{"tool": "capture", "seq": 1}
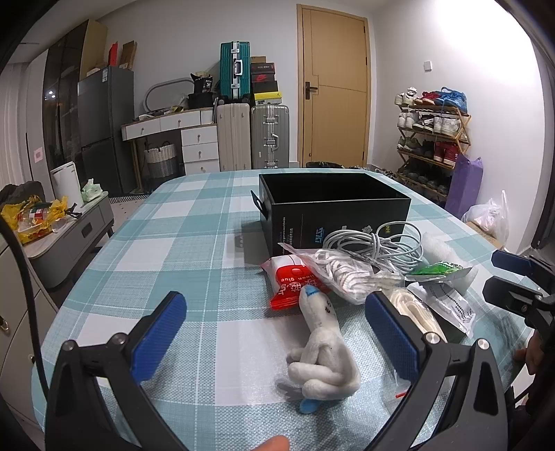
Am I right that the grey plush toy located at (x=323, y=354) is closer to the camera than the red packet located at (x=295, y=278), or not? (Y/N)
Y
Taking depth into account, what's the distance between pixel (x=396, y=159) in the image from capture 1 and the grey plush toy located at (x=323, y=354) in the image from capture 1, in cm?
241.0 cm
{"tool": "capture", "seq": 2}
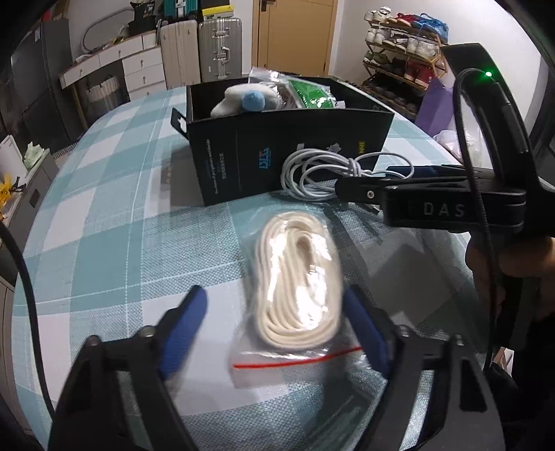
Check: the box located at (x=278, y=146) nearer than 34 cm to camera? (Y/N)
Y
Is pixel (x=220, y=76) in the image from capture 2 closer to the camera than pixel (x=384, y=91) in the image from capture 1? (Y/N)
Y
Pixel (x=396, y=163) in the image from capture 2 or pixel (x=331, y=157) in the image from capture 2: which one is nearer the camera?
pixel (x=331, y=157) in the image from capture 2
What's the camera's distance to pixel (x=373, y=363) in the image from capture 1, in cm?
12.5 cm
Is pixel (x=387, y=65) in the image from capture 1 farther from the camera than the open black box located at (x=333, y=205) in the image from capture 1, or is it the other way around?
pixel (x=387, y=65) in the image from capture 1
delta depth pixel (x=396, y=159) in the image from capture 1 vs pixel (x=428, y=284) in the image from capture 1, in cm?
180.0 cm
